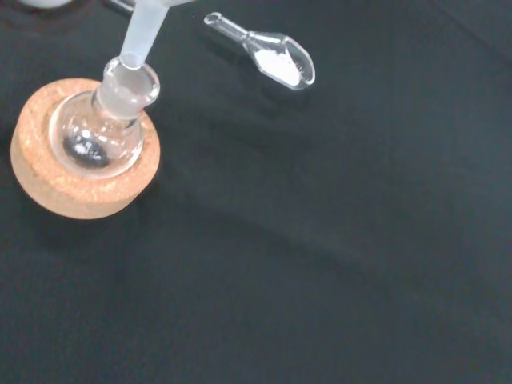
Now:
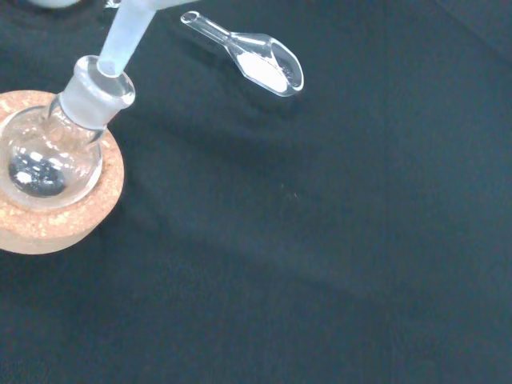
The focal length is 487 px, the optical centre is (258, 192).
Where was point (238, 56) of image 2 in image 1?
[256, 53]
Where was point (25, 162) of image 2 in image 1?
[78, 139]
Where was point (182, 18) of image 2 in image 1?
[206, 19]
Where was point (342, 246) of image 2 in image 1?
[351, 226]
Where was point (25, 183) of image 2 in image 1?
[80, 155]
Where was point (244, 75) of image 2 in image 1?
[260, 70]
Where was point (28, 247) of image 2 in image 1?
[80, 212]
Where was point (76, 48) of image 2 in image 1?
[114, 45]
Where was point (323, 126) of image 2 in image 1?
[332, 118]
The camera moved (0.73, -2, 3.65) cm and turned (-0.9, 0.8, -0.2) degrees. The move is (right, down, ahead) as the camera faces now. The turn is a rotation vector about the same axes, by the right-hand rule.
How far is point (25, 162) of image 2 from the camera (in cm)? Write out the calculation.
In image 1: (78, 139)
Lens distortion: small
Corrected for the turn = (78, 139) rotated by (0.9, -0.8, 0.2) degrees = (70, 130)
Parallax in x = 70 − 25 = 45 px
Pixels from centre = 70 − 258 = -188 px
Depth = (focal length × move right − pixels from centre × move ahead) ÷ parallax = (487 × 0.73 − (-188) × 3.65) ÷ 45 = (355.51 − (-686.2)) ÷ 45 = 1041.71 ÷ 45 = 23.1 cm
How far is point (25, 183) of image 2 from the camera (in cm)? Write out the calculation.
In image 1: (80, 155)
Lens distortion: small
Corrected for the turn = (80, 155) rotated by (0.9, -0.8, 0.2) degrees = (72, 146)
Parallax in x = 72 − 25 = 47 px
Pixels from centre = 72 − 258 = -186 px
Depth = (focal length × move right − pixels from centre × move ahead) ÷ parallax = (487 × 0.73 − (-186) × 3.65) ÷ 47 = (355.51 − (-678.9)) ÷ 47 = 1034.41 ÷ 47 = 22.0 cm
